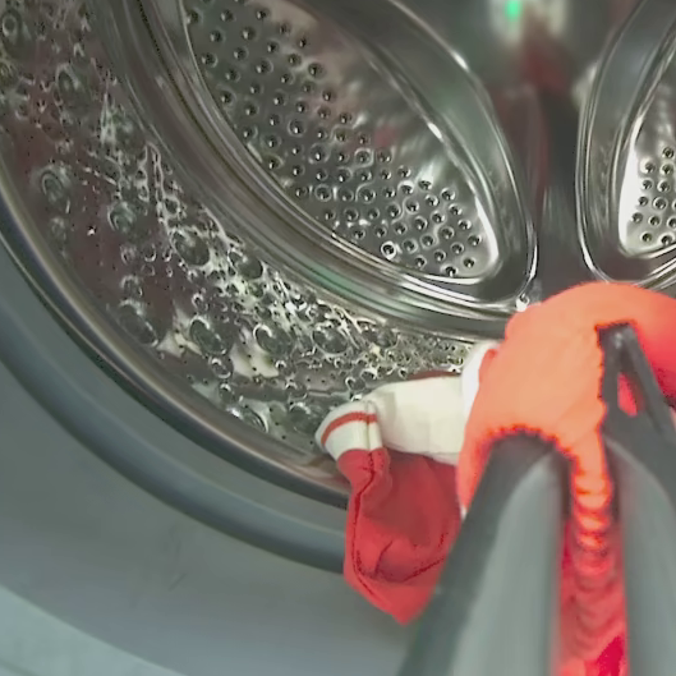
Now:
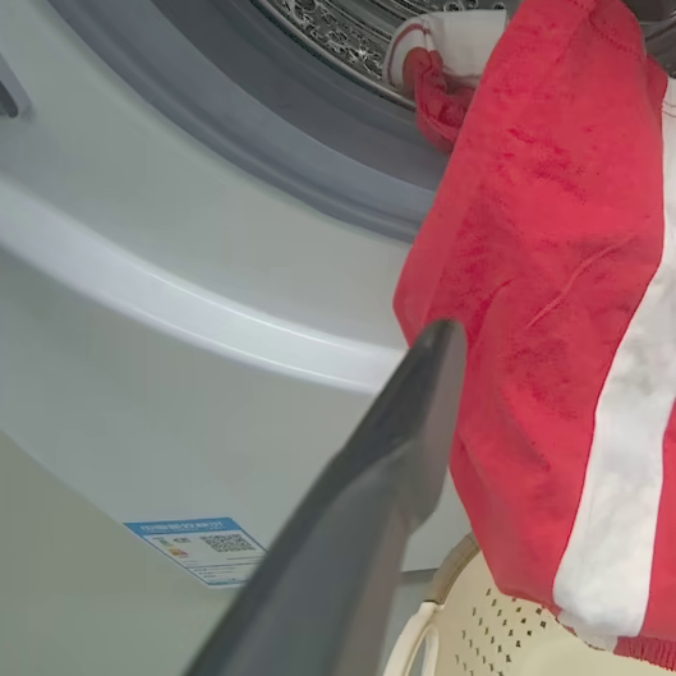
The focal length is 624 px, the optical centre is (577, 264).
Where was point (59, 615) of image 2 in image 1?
out of view
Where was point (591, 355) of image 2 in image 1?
out of view
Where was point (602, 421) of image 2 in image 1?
out of view
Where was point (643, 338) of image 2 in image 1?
out of view
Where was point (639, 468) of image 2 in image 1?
out of view
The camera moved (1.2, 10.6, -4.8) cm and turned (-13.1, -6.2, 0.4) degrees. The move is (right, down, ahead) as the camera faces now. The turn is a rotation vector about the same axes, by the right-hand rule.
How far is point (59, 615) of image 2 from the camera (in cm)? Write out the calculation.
In image 1: out of view, so can't triangulate
Depth by eye ≈ 39.9 cm
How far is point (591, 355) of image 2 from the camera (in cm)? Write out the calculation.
In image 1: out of view, so can't triangulate
Depth by eye ≈ 22.5 cm
